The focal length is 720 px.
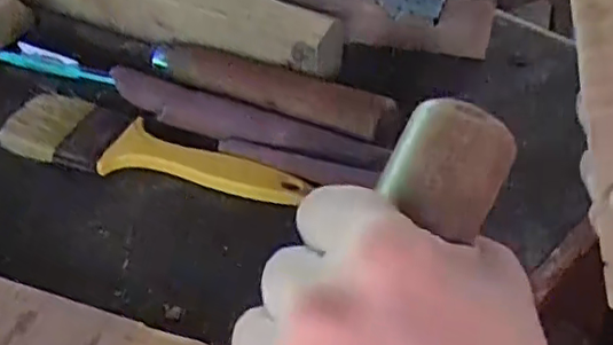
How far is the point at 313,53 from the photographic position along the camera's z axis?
392 millimetres

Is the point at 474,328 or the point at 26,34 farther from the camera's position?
the point at 26,34

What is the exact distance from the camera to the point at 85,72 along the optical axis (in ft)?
1.42

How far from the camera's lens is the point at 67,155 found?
38.3 cm

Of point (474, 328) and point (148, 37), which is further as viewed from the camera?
point (148, 37)

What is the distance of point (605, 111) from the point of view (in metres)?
0.28

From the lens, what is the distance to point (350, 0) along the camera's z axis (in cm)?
44.1

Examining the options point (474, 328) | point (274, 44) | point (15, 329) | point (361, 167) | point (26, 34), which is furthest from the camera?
point (26, 34)

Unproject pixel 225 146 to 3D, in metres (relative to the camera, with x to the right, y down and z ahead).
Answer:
(-0.043, -0.014, 0.384)

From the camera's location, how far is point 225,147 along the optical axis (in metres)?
0.38

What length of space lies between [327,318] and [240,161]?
0.723 ft

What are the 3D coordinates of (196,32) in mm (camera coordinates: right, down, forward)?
(-64, -81, 420)

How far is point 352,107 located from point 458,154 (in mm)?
183

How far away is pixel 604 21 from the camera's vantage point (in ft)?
0.90

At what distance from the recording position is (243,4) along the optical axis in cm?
40.7

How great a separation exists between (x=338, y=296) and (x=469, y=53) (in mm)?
335

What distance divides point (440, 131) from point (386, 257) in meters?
0.05

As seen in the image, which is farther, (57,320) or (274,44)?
(274,44)

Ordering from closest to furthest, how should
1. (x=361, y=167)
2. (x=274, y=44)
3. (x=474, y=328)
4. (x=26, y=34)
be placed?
(x=474, y=328) < (x=361, y=167) < (x=274, y=44) < (x=26, y=34)

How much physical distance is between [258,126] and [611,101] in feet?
0.58

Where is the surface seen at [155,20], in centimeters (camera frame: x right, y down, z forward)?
(-8.9, -9.0, 43.0)

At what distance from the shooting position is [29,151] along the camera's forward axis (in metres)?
0.39
